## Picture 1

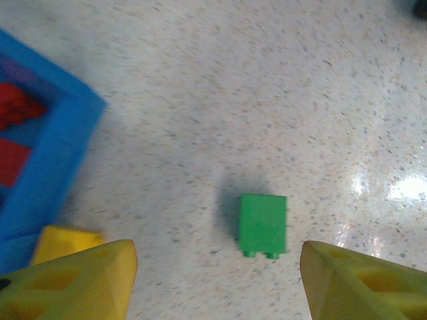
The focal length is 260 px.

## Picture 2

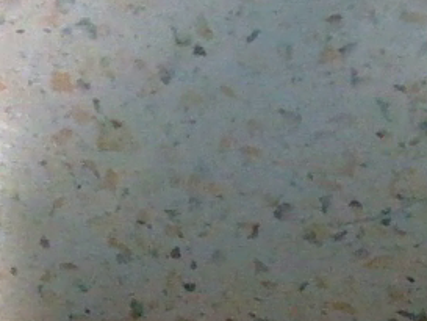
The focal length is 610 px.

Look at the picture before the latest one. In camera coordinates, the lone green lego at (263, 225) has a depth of 0.18 m.
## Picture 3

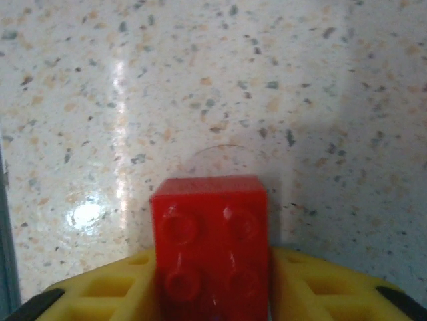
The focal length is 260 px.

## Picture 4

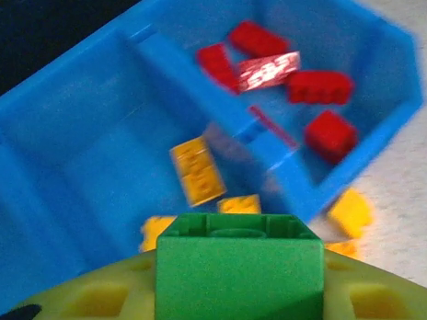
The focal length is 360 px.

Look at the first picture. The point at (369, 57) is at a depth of 0.23 m.
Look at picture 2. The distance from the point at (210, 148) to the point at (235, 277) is 0.02 m.
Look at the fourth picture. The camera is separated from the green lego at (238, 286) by 0.07 m.
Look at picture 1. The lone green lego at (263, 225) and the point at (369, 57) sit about 0.18 m from each other.
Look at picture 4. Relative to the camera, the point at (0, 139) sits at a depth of 0.28 m.
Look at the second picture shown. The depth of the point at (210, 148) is 0.08 m.
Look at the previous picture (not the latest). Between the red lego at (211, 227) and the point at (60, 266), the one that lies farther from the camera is the point at (60, 266).
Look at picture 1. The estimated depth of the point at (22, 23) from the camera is 0.26 m.
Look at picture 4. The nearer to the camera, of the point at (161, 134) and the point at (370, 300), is the point at (370, 300).
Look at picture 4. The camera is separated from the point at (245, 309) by 0.07 m.
